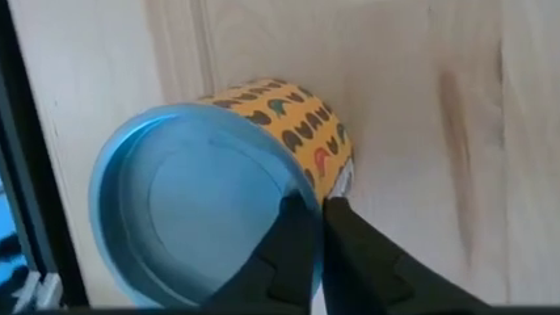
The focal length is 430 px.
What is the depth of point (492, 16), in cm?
12.4
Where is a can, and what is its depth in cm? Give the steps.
Pixel: (201, 163)
Endpoints: (102, 256), (319, 100)
Size in pixels = √((319 − 102)² + (256 − 100)²) = 267 px
True size ≈ 7.7 cm
Depth = focal length × true size / size in pixels = 430 × 7.7 / 267 = 12.4 cm
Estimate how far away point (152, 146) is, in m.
0.12
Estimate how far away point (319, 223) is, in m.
0.09
